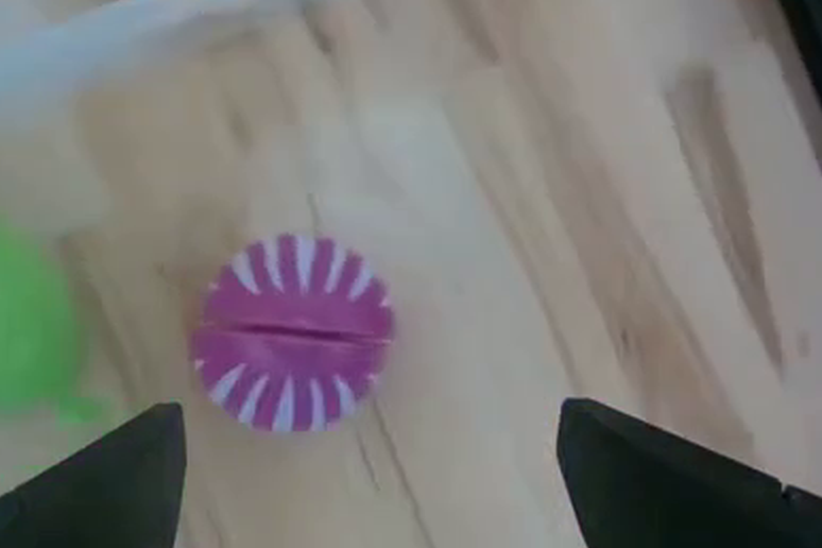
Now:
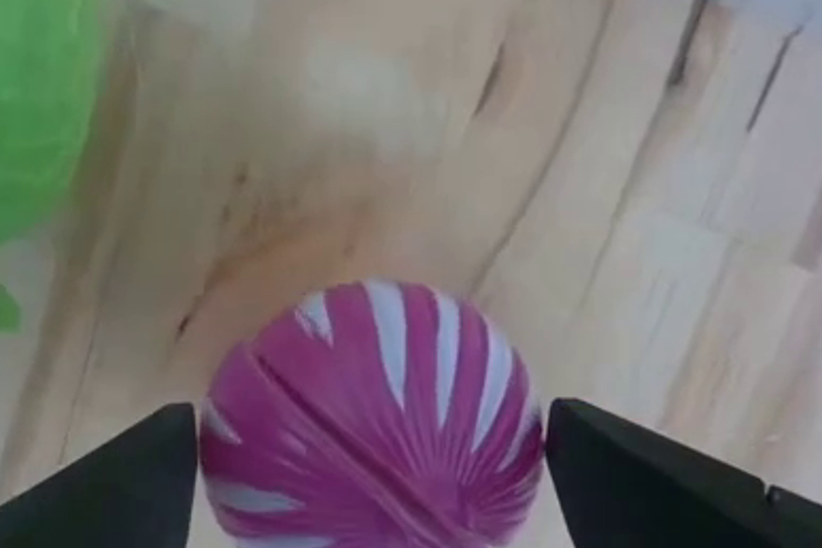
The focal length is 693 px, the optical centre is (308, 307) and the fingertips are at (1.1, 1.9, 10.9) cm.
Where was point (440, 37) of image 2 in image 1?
[196, 132]
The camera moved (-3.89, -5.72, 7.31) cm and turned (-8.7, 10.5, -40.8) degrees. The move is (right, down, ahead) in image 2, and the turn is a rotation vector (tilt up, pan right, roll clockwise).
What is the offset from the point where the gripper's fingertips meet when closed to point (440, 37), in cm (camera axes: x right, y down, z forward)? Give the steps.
Same point in image 1: (196, 132)
Lens distortion: small
With the camera's turn undone = (196, 132) rotated by (8.7, -10.5, 40.8) degrees = (257, -64)
Shift in x = 257 - 440 = -183 px
Pixels from centre = 257 - 308 = -51 px
Depth = (focal length · move right - pixels from centre · move ahead) / shift = (693 · (-3.89) - (-51) · 7.31) / (-183) = (-2695.77 - (-372.81)) / (-183) = -2322.96 / (-183) = 12.7 cm
Right of the camera = (x - centre x) · depth / focal length = (440 - 308) · 12.7 / 693 = 2.4 cm
Down from the camera = (y - centre y) · depth / focal length = (37 - 307) · 12.7 / 693 = -4.9 cm
From the fingertips = (right, down, depth) - fingertips = (2.4, -4.9, 12.7) - (1.1, 1.9, 10.9) = (1.3, -6.8, 1.8) cm
Between the fingers? no
